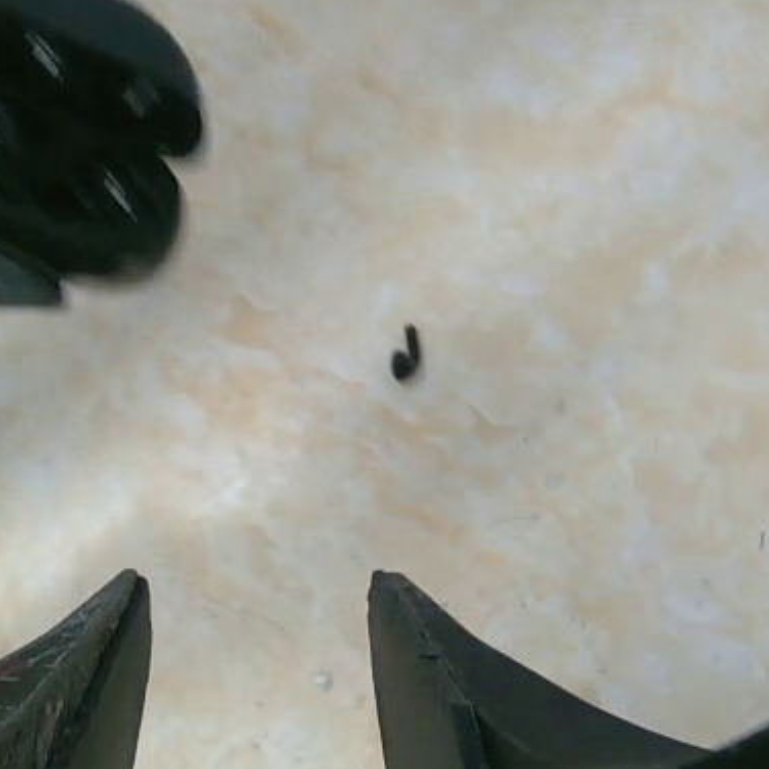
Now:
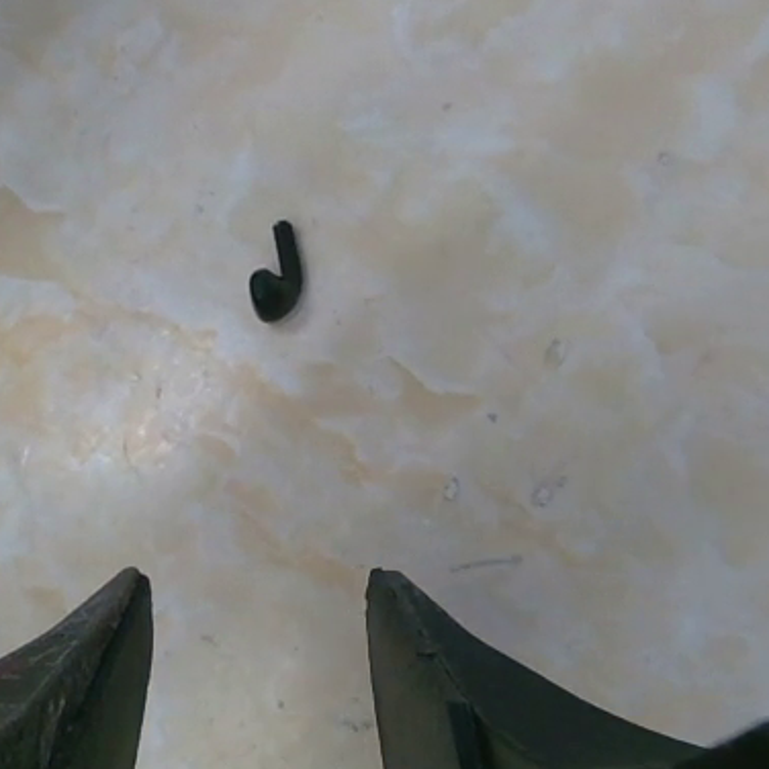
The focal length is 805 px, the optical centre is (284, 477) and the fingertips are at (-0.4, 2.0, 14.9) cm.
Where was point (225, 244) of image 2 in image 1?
[375, 335]
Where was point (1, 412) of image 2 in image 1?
[232, 423]
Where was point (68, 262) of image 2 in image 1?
[278, 340]
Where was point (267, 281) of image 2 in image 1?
[400, 357]
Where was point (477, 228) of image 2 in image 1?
[522, 335]
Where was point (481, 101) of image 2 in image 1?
[528, 267]
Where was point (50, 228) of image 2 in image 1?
[268, 320]
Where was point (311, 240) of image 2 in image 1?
[426, 336]
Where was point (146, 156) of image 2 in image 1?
[330, 283]
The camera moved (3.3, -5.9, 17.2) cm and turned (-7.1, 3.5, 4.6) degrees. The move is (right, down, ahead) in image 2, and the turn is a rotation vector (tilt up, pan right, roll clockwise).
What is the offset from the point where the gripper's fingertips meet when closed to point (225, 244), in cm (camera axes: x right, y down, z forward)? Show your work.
Same point in image 1: (375, 335)
Lens distortion: small
Without the rotation = (375, 335) rotated by (7.1, -3.5, -4.6) degrees = (311, 225)
Disparity in x = 311 - 225 = 86 px
Pixels from centre = 311 - 284 = 27 px
Depth = (focal length * move right - pixels from centre * move ahead) / disparity = (805 * 3.3 - 27 * 17.2) / 86 = (2656.5 - 464.4) / 86 = 2192.1 / 86 = 25.5 cm
Right of the camera = (x - centre x) * depth / focal length = (225 - 284) * 25.5 / 805 = -1.9 cm
Down from the camera = (y - centre y) * depth / focal length = (244 - 477) * 25.5 / 805 = -7.4 cm
Offset = (right, down, depth) - fingertips = (-1.9, -7.4, 25.5) - (-0.4, 2.0, 14.9) = (-1.5, -9.4, 10.6) cm
Is that point where the fingertips would close? no
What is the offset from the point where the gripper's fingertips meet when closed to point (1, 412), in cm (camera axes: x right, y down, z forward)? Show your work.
Same point in image 1: (232, 423)
Lens distortion: small
Without the rotation = (232, 423) rotated by (7.1, -3.5, -4.6) degrees = (173, 327)
Disparity in x = 173 - 1 = 172 px
Pixels from centre = 173 - 284 = -111 px
Depth = (focal length * move right - pixels from centre * move ahead) / disparity = (805 * 3.3 - (-111) * 17.2) / 172 = (2656.5 - (-1909.2)) / 172 = 4565.7 / 172 = 26.5 cm
Right of the camera = (x - centre x) * depth / focal length = (1 - 284) * 26.5 / 805 = -9.3 cm
Down from the camera = (y - centre y) * depth / focal length = (412 - 477) * 26.5 / 805 = -2.1 cm
Offset = (right, down, depth) - fingertips = (-9.3, -2.1, 26.5) - (-0.4, 2.0, 14.9) = (-8.9, -4.1, 11.6) cm
Is that point where the fingertips would close? no
